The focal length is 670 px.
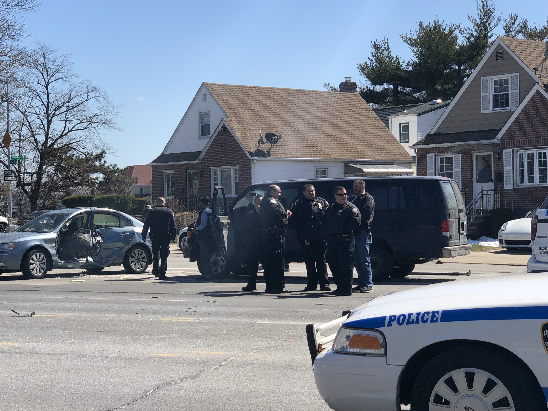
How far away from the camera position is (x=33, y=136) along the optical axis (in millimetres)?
37562

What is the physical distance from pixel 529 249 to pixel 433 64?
3748 cm

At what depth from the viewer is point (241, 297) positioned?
11242mm

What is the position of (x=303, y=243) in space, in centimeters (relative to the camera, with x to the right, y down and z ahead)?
(50, 63, 1133)

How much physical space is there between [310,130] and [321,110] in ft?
8.56

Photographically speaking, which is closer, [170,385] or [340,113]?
[170,385]

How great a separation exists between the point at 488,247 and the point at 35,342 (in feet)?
54.1

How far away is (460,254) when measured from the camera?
1279 centimetres

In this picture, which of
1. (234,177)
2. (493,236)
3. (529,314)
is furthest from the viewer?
(234,177)

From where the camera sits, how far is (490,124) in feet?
88.2

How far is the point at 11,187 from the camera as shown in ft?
108

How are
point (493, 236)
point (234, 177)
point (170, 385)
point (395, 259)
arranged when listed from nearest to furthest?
point (170, 385), point (395, 259), point (493, 236), point (234, 177)

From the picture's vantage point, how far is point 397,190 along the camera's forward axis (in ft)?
42.5

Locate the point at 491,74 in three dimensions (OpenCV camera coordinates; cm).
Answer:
(873, -527, 2712)

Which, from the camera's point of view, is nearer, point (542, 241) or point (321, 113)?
point (542, 241)

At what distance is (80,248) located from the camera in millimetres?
15391

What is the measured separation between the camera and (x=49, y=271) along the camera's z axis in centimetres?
1532

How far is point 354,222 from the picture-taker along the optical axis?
10.6 metres

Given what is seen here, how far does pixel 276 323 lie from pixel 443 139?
21051mm

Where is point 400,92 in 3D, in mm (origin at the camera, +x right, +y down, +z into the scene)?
(11272, -10029, 59906)

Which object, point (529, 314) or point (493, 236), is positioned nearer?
point (529, 314)

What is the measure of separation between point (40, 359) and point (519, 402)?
4.89 meters

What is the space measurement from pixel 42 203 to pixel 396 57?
34.3 meters
